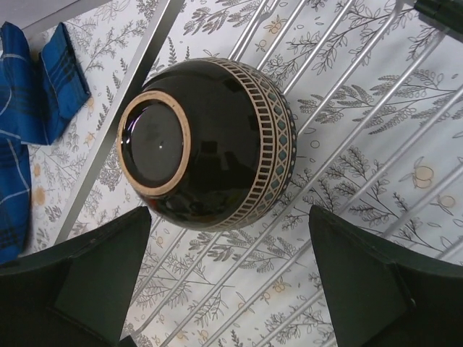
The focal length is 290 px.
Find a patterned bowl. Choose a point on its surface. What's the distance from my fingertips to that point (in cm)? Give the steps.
Where the fingertips would meet: at (229, 213), depth: about 14.9 cm
Patterned bowl: at (206, 135), depth: about 13.2 cm
Forward = object depth - fingertip depth = 13.2 - 14.9 = -1.7 cm
Right of the fingertips: about -1.0 cm
Down from the fingertips: about -3.8 cm
Total distance = sqrt(forward^2 + right^2 + down^2) = sqrt((-1.7)^2 + (-1.0)^2 + (-3.8)^2) = 4.3 cm
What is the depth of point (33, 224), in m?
0.437
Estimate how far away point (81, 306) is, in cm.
8.2
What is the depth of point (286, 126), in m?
0.153
